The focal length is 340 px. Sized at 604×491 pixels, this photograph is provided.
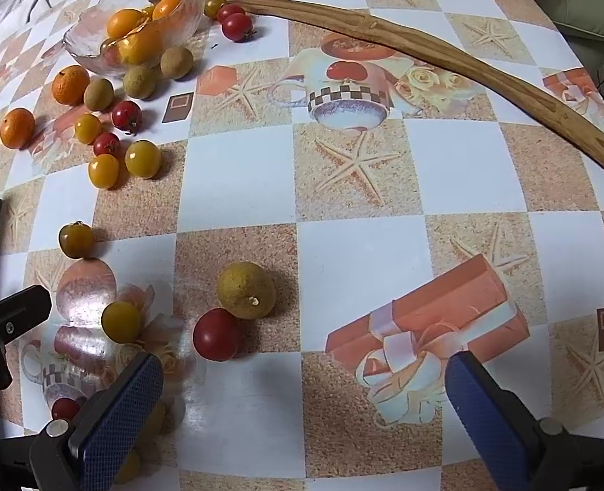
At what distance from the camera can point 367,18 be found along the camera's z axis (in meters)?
0.208

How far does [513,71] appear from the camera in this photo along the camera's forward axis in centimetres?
19.3

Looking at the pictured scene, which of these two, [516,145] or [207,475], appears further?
[516,145]

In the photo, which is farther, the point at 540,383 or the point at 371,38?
the point at 371,38

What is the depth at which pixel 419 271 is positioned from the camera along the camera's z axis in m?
0.158

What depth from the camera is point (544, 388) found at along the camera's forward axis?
0.130 m

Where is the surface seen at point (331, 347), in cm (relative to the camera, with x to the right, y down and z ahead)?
(1.4, 4.7, 15.1)

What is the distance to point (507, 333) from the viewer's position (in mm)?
143

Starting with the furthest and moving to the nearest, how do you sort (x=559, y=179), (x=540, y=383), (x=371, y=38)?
(x=371, y=38), (x=559, y=179), (x=540, y=383)

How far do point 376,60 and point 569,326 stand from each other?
0.677ft

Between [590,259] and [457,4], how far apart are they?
0.785ft

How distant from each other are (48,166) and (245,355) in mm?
221

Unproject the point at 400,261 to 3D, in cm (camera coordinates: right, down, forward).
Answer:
(4.8, 0.8, 16.0)

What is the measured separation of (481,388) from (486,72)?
0.664 ft

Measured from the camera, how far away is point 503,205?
0.163 m

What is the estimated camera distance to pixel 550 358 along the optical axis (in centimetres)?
13.5

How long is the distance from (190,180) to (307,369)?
123 mm

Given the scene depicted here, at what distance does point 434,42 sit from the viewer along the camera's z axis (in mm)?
194

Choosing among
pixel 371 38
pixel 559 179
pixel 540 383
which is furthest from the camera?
pixel 371 38

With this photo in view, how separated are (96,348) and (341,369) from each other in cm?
13.8

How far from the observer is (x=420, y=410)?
0.137 m

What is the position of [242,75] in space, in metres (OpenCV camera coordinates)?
(-0.041, -0.118, 0.210)

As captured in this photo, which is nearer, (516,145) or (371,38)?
(516,145)
